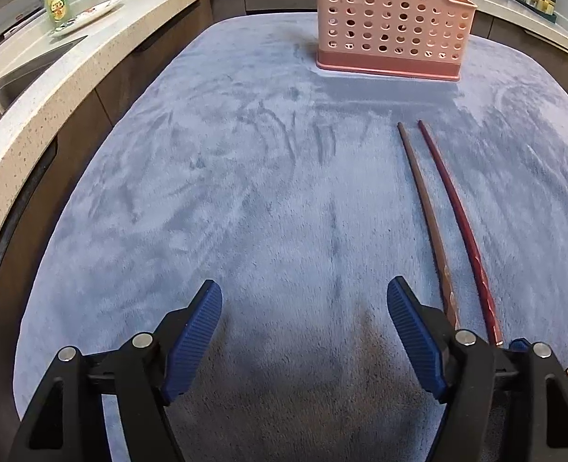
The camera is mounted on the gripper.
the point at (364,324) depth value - 151 millimetres
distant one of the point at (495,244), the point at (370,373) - the point at (495,244)
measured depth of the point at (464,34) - 221 millimetres
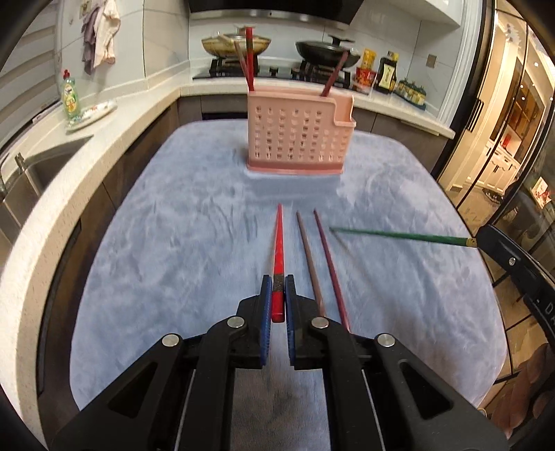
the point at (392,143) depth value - 551 millimetres
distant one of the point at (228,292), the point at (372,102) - the point at (372,102)
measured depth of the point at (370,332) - 205 millimetres
